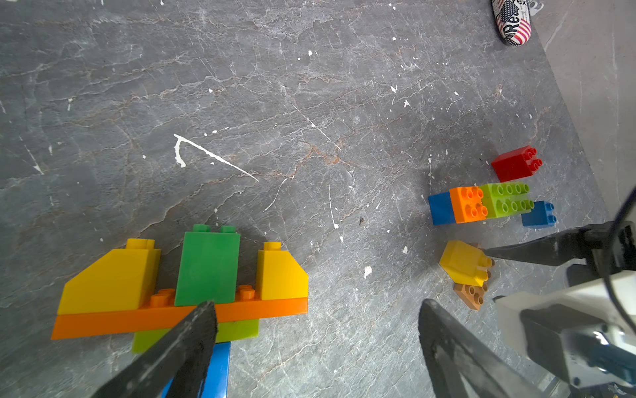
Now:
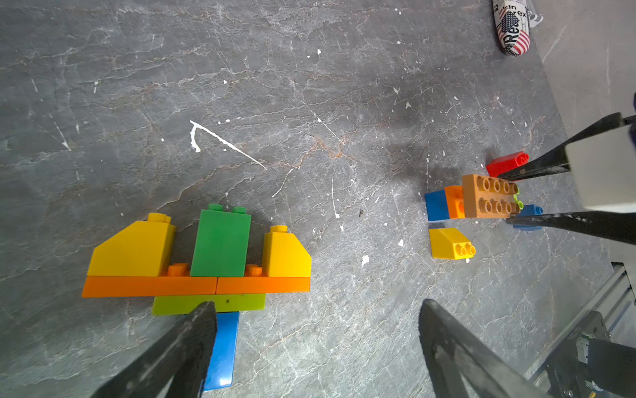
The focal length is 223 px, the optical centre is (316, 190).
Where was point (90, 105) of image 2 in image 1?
[64, 124]
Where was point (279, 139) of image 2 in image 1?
[270, 148]
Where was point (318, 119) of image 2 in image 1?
[312, 124]
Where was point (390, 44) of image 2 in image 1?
[385, 41]
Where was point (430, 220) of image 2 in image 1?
[435, 224]
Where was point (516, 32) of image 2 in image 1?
[516, 21]
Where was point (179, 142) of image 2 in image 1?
[162, 157]
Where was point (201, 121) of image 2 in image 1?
[186, 134]
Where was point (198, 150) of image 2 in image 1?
[183, 165]
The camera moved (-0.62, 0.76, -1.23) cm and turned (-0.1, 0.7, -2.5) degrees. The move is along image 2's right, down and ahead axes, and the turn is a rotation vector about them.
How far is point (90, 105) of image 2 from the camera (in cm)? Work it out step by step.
Match in image 1: (64, 124)
Lens distortion: small
Without the rotation = (64, 124) rotated by (0.1, -0.7, 2.5) degrees = (61, 111)
Disparity in x = 61 - 90 = -29 px
Pixels from centre = 61 - 316 = -255 px
Depth = (focal length · move right - pixels from centre · move ahead) / disparity = (223 · (-0.62) - (-255) · (-1.23)) / (-29) = (-138.26 - 313.65) / (-29) = -451.91 / (-29) = 15.6 cm
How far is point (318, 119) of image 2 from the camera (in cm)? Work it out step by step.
Match in image 1: (312, 124)
Lens distortion: small
Without the rotation = (312, 124) rotated by (0.1, -0.7, 2.5) degrees = (312, 123)
Disparity in x = 312 - 318 = -6 px, too small to triangulate
Estimated depth ≈ 22.8 cm
